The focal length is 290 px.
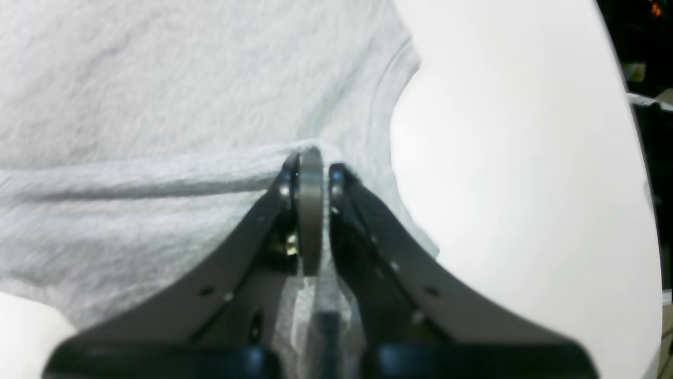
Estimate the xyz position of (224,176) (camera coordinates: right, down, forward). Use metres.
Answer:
(-0.074, -0.009, 0.189)

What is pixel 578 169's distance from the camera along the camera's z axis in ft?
0.743

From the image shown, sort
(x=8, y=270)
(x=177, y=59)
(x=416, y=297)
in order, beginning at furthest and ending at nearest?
(x=177, y=59)
(x=8, y=270)
(x=416, y=297)

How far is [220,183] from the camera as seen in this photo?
0.190m

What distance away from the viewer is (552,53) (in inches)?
10.12

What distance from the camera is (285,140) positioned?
215mm

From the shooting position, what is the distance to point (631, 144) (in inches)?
9.31

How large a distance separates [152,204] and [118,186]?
2.3 centimetres

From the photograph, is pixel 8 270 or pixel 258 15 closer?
pixel 8 270

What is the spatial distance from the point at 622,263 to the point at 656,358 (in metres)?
0.064

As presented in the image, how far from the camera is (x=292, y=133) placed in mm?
217

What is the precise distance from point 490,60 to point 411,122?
9.8cm

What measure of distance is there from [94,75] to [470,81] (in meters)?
0.301

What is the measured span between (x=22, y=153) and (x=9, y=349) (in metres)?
0.128

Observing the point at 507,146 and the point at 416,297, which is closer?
the point at 416,297

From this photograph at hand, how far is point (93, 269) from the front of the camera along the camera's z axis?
0.563ft

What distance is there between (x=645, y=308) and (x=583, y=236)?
6.3 cm

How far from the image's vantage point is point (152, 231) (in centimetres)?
17.9

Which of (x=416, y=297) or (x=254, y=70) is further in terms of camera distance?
(x=254, y=70)

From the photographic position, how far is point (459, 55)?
249mm

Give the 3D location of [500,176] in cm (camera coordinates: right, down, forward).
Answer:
(12.5, -1.0, 22.0)

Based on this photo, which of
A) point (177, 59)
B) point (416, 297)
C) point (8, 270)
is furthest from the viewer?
point (177, 59)

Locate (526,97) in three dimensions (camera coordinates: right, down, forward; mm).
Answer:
(159, -78, 242)
